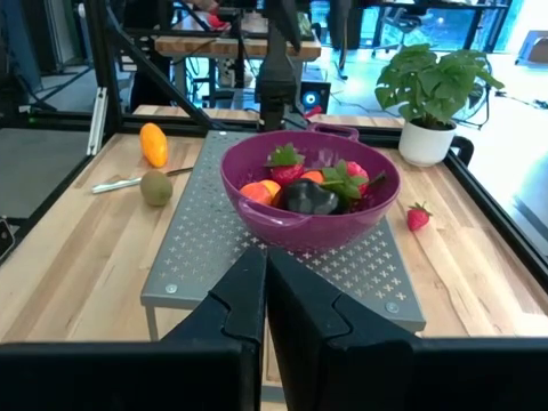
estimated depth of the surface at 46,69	380.0 cm
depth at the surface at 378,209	27.2 cm
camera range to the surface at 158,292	28.2 cm
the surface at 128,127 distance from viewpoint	82.7 cm
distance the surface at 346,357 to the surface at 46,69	475.1 cm
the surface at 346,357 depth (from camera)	5.2 cm
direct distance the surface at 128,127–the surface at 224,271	64.0 cm
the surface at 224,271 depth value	30.9 cm
